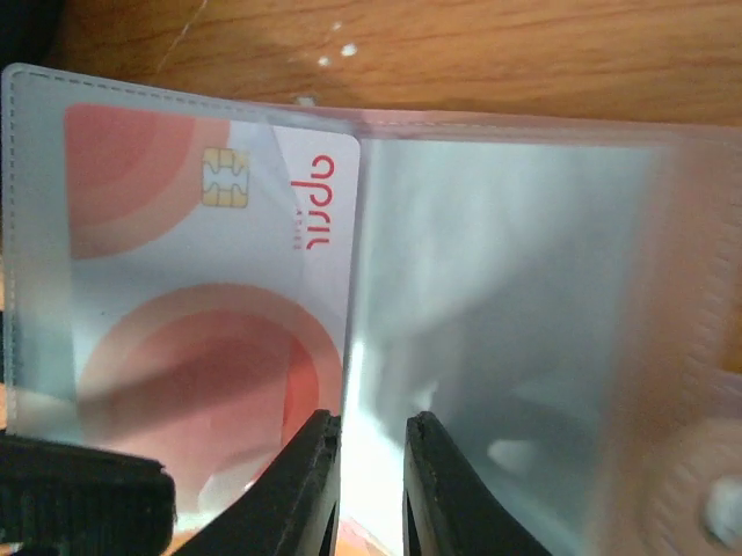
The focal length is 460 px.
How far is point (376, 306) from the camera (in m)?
0.103
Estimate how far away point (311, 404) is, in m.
0.104
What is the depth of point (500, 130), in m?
0.090
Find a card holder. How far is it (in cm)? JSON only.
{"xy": [542, 295], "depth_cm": 8.9}
